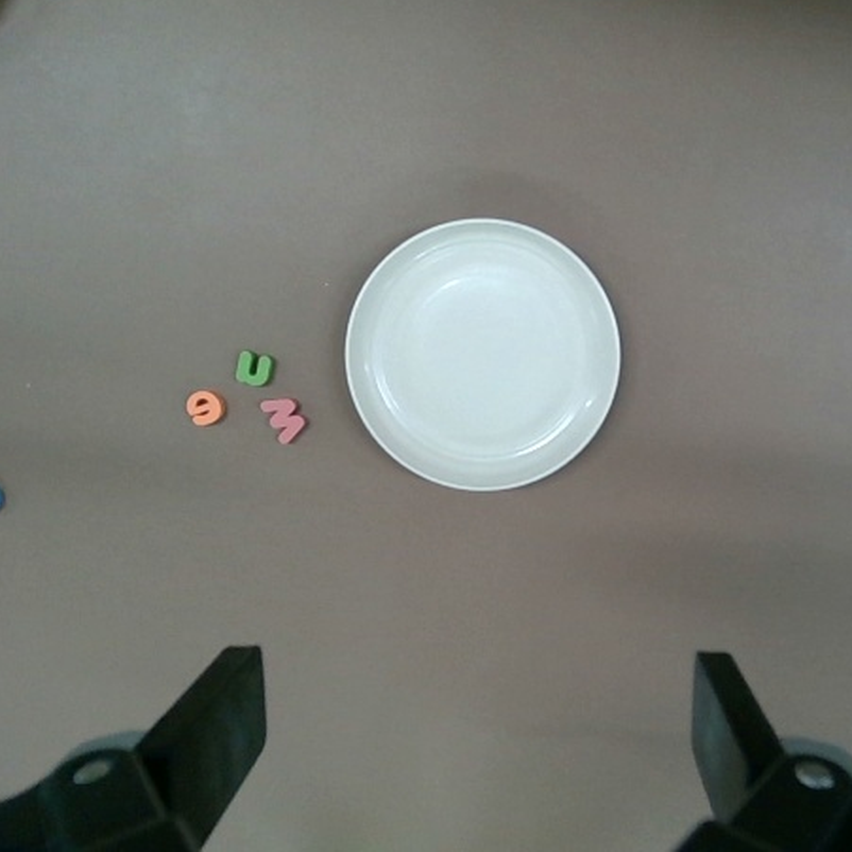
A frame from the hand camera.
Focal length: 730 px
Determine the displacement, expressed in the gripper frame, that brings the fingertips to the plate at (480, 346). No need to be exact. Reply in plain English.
0.02 m left, 0.06 m up and 0.39 m forward, relative to the hand.

